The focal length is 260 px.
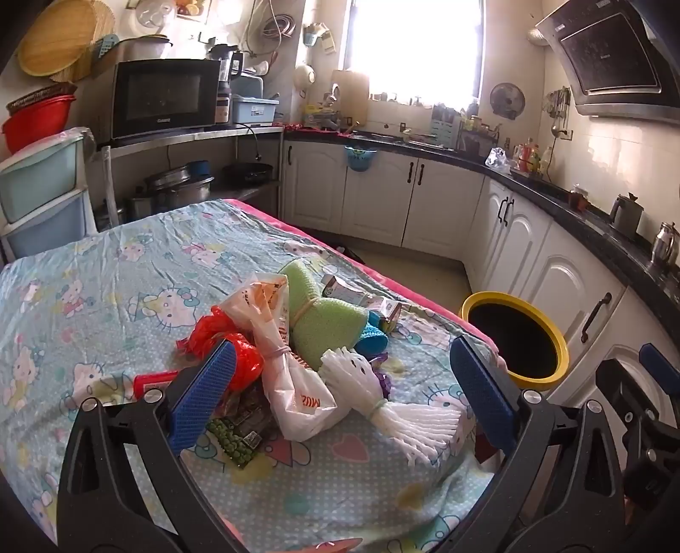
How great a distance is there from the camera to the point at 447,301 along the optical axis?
4.466 ft

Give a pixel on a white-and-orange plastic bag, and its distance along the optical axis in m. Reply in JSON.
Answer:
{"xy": [297, 400], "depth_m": 0.184}

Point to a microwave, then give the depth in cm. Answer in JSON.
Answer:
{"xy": [163, 96], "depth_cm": 55.4}

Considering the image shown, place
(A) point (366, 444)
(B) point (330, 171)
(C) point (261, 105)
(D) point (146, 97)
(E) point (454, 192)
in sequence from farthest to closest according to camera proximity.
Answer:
(B) point (330, 171) > (E) point (454, 192) > (C) point (261, 105) > (D) point (146, 97) > (A) point (366, 444)

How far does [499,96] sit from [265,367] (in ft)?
7.329

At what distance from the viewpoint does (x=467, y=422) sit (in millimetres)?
230

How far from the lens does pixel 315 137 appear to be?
1440mm

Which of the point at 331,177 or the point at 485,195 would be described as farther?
the point at 331,177

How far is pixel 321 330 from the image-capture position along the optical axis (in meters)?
0.258

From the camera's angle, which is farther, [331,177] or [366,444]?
[331,177]

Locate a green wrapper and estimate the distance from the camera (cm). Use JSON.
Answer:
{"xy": [233, 438], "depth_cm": 17.2}

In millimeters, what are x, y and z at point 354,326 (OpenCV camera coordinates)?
(15, 55, 258)

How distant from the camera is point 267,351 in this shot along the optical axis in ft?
0.737

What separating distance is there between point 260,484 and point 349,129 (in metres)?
1.759

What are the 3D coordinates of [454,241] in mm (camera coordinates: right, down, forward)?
(727, -187, 1541)

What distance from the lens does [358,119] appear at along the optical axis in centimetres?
177.9

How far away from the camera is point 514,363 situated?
0.521 m

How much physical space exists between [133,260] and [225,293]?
243 mm

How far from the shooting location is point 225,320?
23.9 cm

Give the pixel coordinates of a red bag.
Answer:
(212, 335)

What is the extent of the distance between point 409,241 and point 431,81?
1323 millimetres

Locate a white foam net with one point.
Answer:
(407,417)
